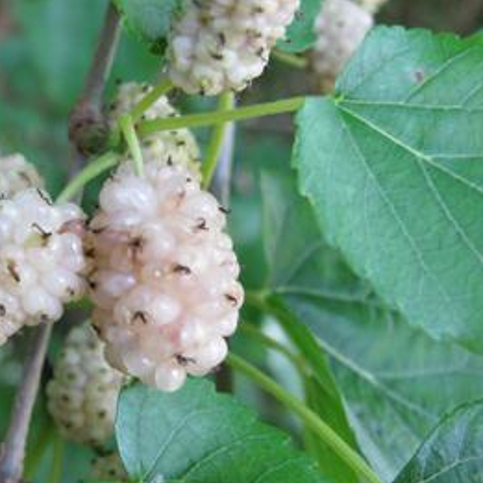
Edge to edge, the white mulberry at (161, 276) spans 0.016m.
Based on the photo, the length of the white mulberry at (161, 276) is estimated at 0.024m.
